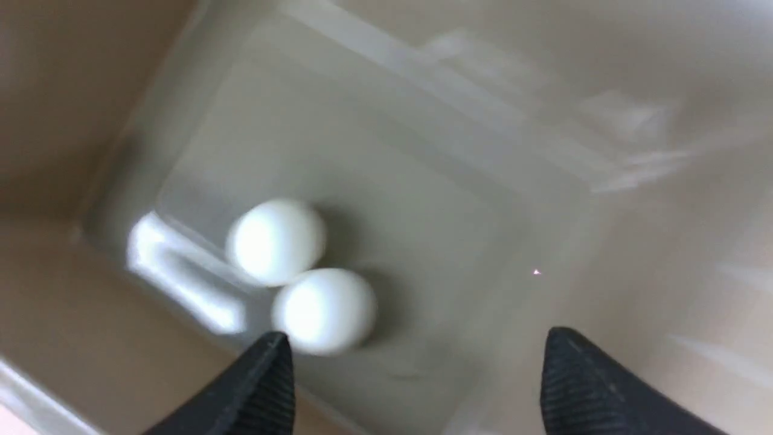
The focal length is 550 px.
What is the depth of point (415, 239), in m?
0.27
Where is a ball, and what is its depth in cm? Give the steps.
Position in the image: (275, 245)
Edges: (238, 266), (317, 214)
Span in the image = √((317 - 238)² + (266 - 214)²) = 95 px
Actual span ≈ 4.3 cm
Distance from the camera = focal length · actual span / span in the image = 550 · 4.3 / 95 = 24.9 cm
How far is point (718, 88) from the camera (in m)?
0.25
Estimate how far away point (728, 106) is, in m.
0.25
